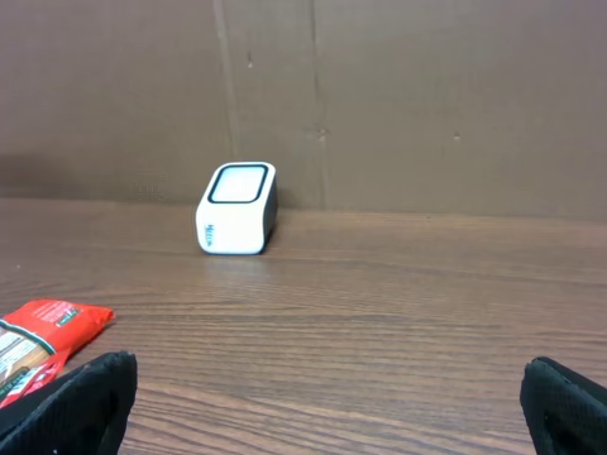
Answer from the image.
(1) If you stretched a string from point (134, 97) straight to point (396, 220), how long would it be in millimetres? Roughly is fine.
Solution: Roughly 461 millimeters.
(2) depth from camera for point (38, 219)
Report lengths in millimetres. Roughly is fine.
Solution: Roughly 721 millimeters.
(3) Who is nearer to the camera, point (134, 97) or point (95, 327)?
Solution: Point (95, 327).
